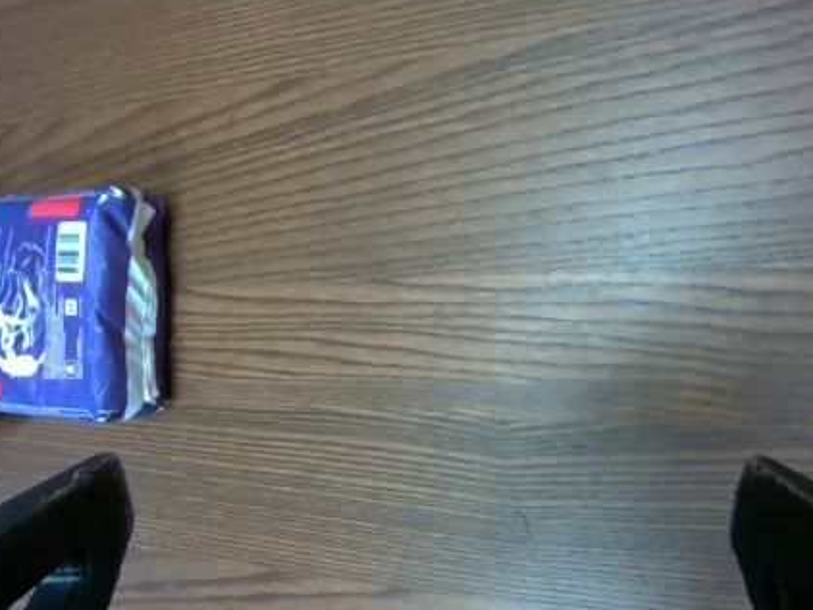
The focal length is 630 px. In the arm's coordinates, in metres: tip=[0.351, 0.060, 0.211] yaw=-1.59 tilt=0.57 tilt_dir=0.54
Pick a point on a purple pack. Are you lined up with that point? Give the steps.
Purple pack: at (58, 310)
Spot straight below the gripper: (575, 354)
Gap right in the image ≈ -0.279 m
Gap up in the image ≈ 0.018 m
Image right, in the arm's axes = (cos(yaw), sin(yaw)) = (cos(-1.59), sin(-1.59)) = (-0.019, -1.000)
Image up, in the arm's axes = (-sin(yaw), cos(yaw)) = (1.000, -0.019)
Move = gap right × image right + gap up × image up = -0.279 × (-0.019, -1.000) + 0.018 × (1.000, -0.019) = (0.023, 0.279) m
Target = tip + move = (0.351, 0.060) + (0.023, 0.279) = (0.374, 0.339) m
Length of the move = √(0.023² + 0.279²) = 0.280 m
Lined up (within 0.02 m)? 0.280 ≥ 0.02, so no
